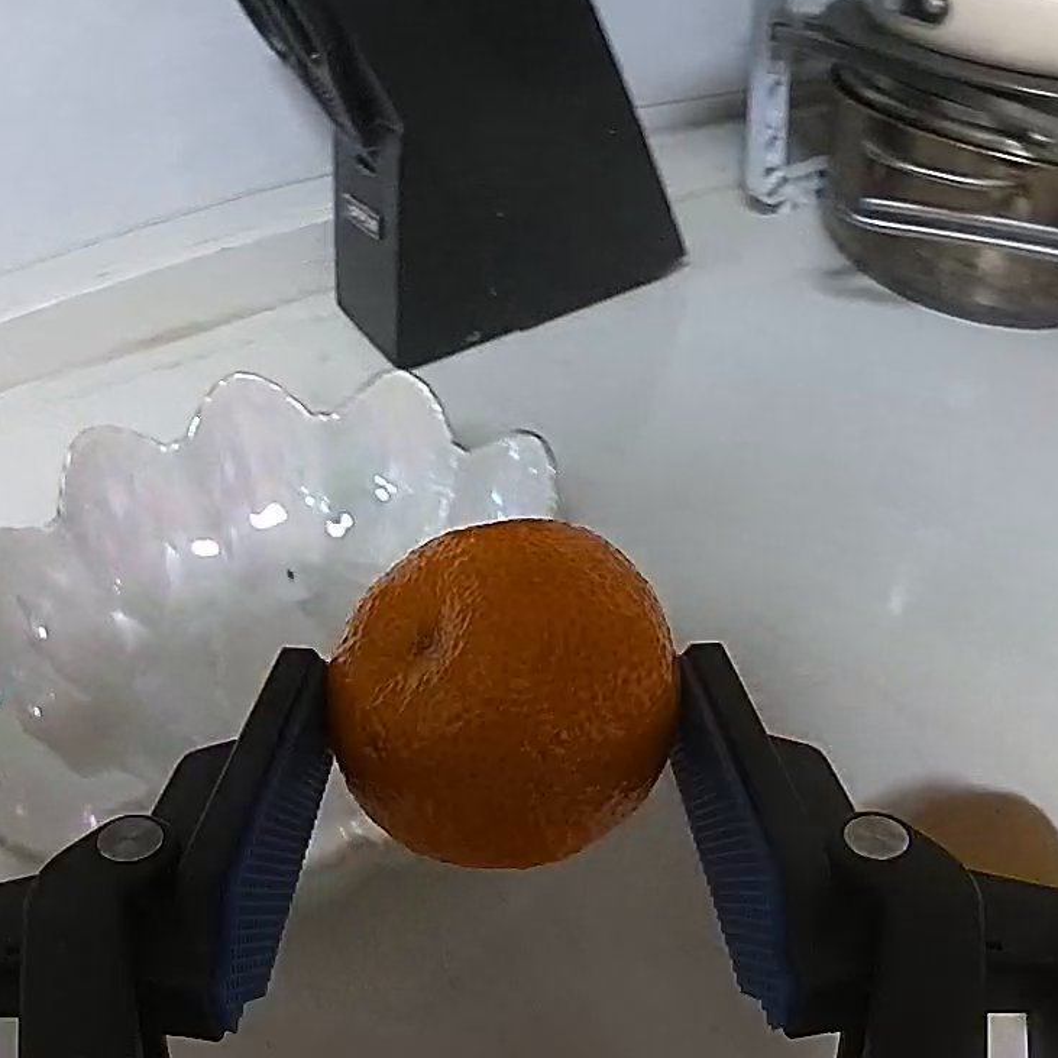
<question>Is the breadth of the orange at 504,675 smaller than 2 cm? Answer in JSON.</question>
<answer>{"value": false}</answer>
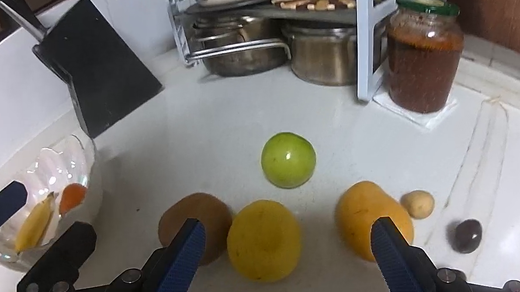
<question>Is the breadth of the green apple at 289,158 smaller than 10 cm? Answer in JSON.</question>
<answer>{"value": true}</answer>
